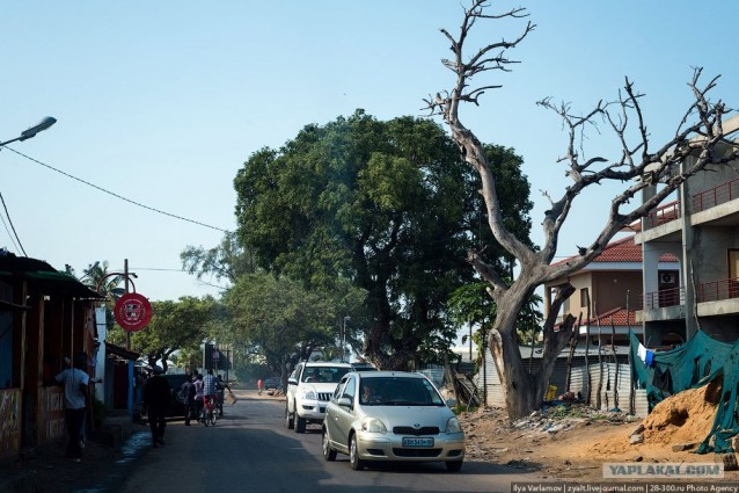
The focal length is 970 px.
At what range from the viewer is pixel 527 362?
34623 mm

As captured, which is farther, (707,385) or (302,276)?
(302,276)

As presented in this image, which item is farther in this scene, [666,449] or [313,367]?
[313,367]

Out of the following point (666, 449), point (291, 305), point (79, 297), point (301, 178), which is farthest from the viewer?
point (291, 305)

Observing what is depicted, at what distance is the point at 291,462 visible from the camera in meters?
17.4

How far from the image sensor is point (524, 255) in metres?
27.0

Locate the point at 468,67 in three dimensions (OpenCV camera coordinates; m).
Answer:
(2.89, -5.21, 28.35)

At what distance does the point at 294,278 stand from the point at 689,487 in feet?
124

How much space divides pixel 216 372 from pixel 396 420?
36.9 m

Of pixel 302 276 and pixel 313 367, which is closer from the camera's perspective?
pixel 313 367

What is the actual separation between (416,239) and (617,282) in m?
10.6

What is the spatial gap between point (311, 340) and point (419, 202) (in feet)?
99.3

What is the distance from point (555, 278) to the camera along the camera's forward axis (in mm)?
26437

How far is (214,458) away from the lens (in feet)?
60.4

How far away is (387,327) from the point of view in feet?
169

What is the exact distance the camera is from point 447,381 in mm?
36497

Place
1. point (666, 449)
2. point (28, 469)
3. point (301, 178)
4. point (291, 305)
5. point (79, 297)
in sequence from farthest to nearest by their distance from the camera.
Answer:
point (291, 305)
point (301, 178)
point (79, 297)
point (666, 449)
point (28, 469)

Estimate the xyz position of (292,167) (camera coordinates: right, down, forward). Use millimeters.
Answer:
(-3927, -4016, 49471)

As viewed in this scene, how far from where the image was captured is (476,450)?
21.9m

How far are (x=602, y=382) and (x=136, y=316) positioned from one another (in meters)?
13.2

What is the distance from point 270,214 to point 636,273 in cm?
1905

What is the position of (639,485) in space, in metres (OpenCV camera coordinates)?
(3.79, 3.34, 13.58)

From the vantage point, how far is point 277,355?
77.6 m
